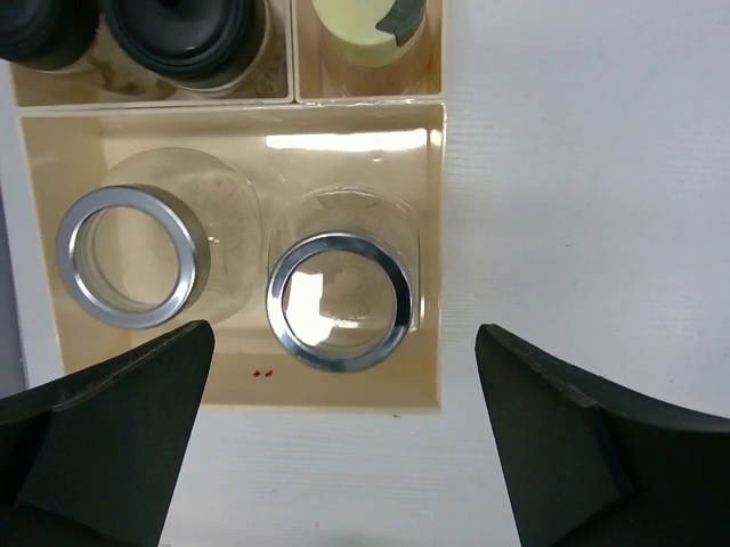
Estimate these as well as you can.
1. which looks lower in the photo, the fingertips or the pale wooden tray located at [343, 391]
The pale wooden tray located at [343, 391].
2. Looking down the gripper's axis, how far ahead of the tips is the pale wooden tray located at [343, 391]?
About 3.7 centimeters.
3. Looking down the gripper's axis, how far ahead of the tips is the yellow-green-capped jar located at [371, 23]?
About 10.9 centimeters.
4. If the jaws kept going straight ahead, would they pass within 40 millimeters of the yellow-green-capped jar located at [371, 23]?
no
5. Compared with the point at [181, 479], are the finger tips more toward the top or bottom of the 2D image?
Top.
